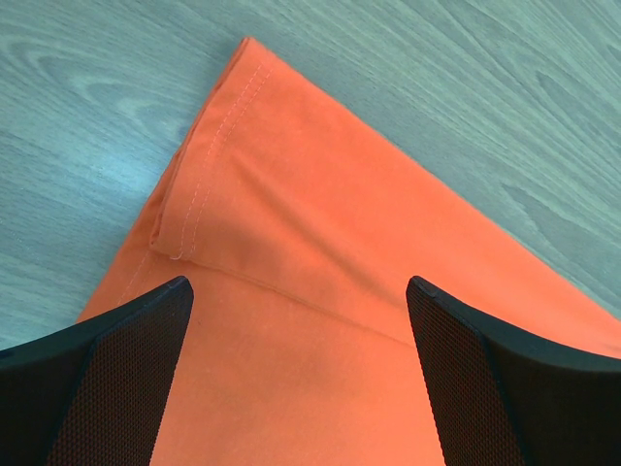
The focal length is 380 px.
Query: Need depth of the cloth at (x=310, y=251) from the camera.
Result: 22.6 cm.
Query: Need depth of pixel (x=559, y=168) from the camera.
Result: 30.5 cm.
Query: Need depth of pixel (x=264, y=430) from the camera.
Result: 22.0 cm.
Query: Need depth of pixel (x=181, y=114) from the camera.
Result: 19.8 cm.
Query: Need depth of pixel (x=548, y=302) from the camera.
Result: 30.5 cm.
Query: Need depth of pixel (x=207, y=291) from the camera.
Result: 20.6 cm.
